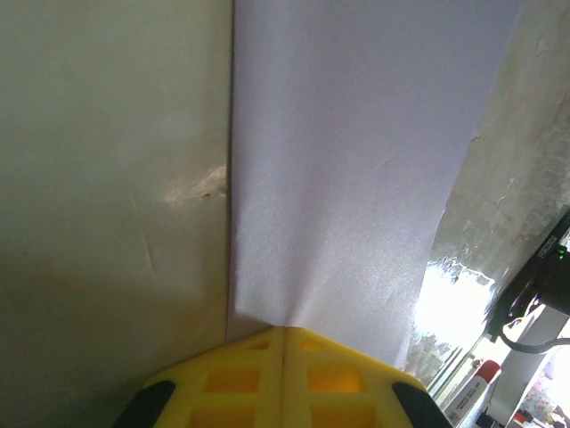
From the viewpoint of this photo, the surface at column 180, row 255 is 0.060 m away.
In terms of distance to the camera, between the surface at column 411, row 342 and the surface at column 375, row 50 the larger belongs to the surface at column 411, row 342.
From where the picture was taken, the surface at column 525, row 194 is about 0.218 m away.
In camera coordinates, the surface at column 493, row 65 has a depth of 0.113 m.
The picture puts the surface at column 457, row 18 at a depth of 0.088 m.
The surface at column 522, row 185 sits 0.203 m from the camera.
